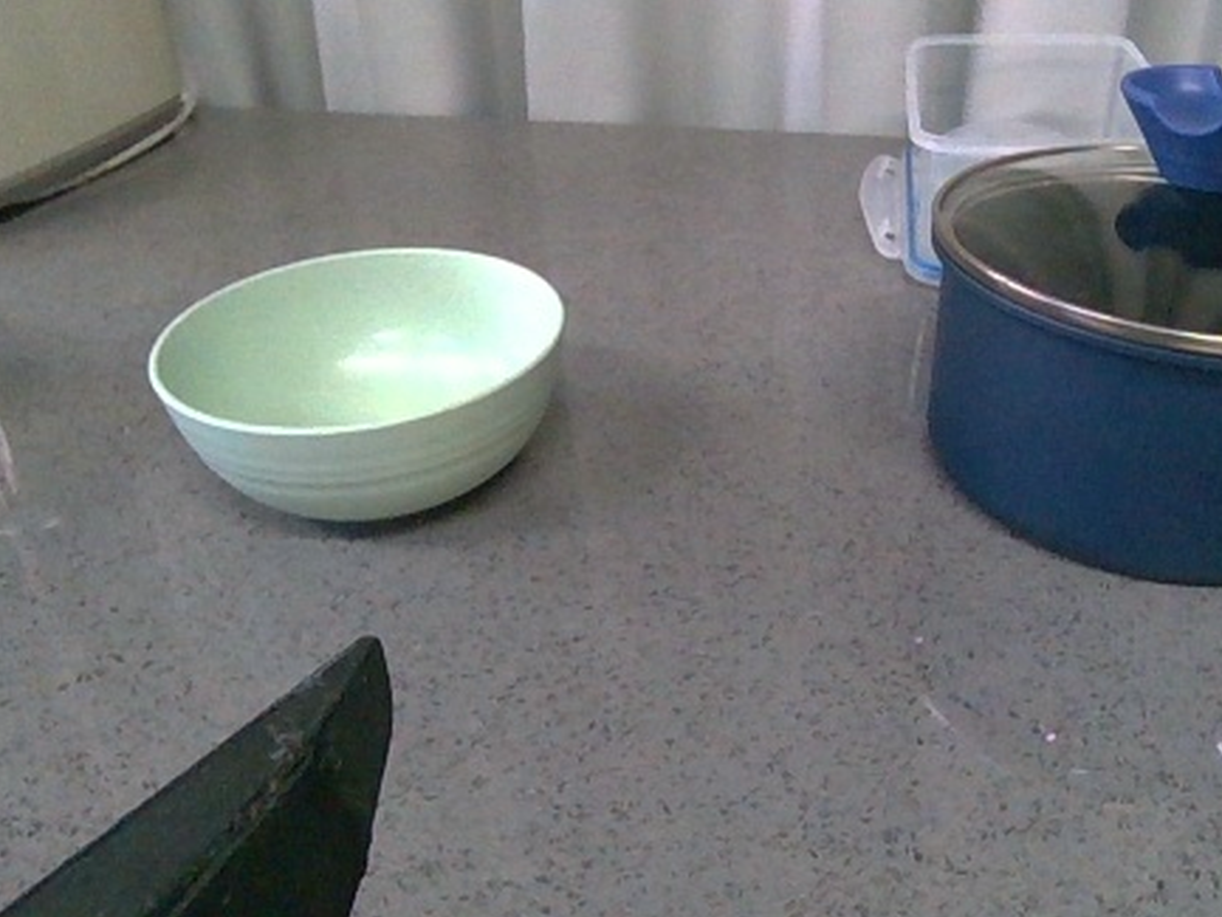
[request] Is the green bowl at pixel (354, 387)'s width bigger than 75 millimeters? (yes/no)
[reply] Yes.
